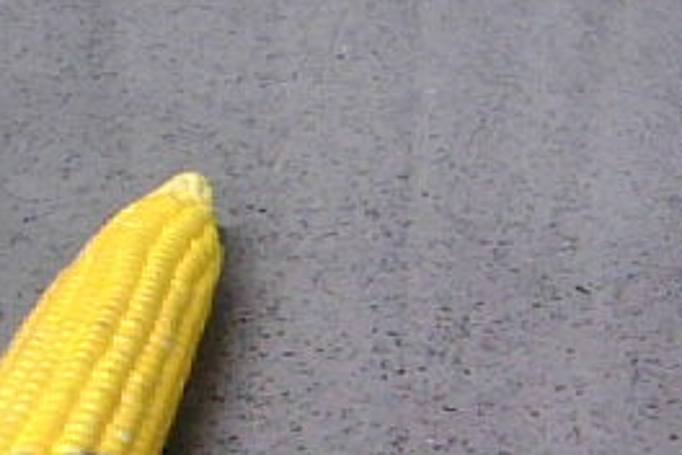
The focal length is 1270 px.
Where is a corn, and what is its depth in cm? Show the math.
Position in the image: (89, 378)
Endpoints: (6, 353), (159, 450)
Span in the image = sqrt((159 - 6)^2 + (450 - 353)^2) = 181 px
Real span: about 4.7 cm
Depth = focal length * real span / span in the image = 1270 * 4.7 / 181 = 33.0 cm
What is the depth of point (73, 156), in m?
0.496
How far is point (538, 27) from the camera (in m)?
0.629
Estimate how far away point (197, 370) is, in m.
0.405
